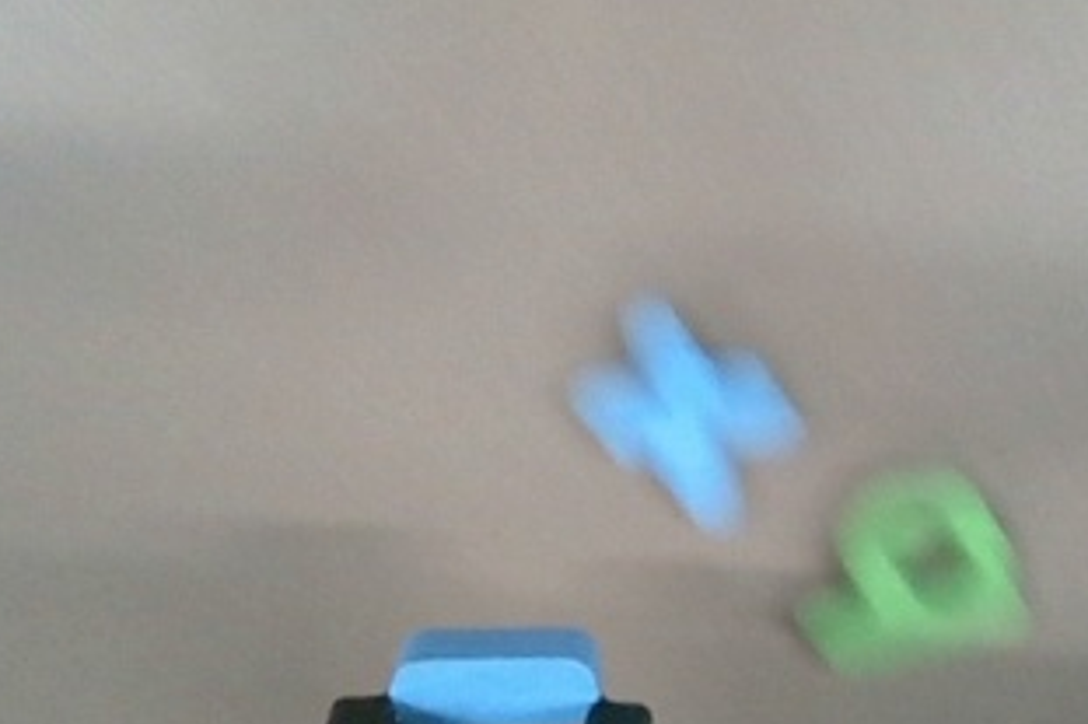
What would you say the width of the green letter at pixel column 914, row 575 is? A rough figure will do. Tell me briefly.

0.03 m wide.

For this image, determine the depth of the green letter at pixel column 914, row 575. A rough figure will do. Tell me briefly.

About 0.21 m from the camera.

